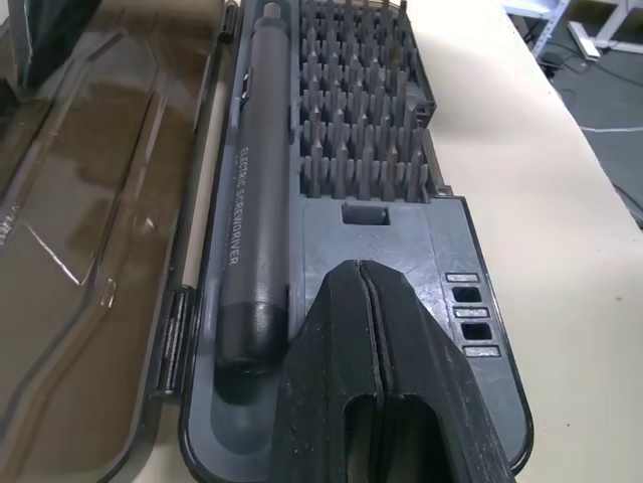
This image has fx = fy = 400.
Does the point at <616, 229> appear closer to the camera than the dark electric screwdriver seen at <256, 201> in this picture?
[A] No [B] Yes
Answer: A
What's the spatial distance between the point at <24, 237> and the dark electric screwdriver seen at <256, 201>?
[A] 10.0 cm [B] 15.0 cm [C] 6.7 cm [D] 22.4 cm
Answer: C
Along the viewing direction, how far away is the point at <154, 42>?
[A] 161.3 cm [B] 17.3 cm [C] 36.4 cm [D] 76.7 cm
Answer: B
